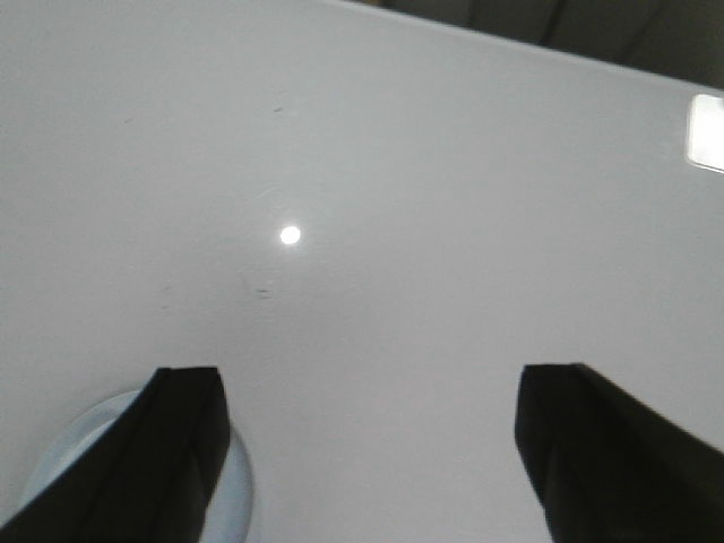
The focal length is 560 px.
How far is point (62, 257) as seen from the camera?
55.2 cm

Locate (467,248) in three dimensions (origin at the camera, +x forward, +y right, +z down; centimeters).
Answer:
(57.8, 11.4, -1.0)

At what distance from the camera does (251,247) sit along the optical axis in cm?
56.6

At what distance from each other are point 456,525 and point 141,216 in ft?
1.370

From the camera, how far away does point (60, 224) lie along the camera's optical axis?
1.861 feet

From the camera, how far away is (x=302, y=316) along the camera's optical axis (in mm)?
537

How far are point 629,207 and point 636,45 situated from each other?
27.7cm

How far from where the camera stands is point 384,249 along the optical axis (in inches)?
22.53

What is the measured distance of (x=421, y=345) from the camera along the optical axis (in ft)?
1.738

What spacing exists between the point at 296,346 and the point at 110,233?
225 mm

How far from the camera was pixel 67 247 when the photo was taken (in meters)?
0.557

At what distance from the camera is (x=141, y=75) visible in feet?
2.152

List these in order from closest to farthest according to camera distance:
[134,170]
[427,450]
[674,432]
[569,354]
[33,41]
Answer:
[674,432] → [427,450] → [569,354] → [134,170] → [33,41]

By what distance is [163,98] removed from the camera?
643 millimetres

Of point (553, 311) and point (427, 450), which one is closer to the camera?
point (427, 450)

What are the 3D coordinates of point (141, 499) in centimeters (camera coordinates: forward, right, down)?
(7.6, -2.9, 3.3)

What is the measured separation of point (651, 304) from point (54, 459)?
0.567 meters

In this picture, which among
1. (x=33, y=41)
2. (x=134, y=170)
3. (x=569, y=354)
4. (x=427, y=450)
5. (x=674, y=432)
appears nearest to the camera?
(x=674, y=432)

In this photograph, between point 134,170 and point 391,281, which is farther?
point 134,170

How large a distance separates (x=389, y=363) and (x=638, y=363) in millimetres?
237

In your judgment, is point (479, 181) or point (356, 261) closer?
point (356, 261)

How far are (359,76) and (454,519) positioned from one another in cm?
48.8

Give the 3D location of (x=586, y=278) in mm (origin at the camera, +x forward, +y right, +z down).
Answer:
(569, 232, 21)
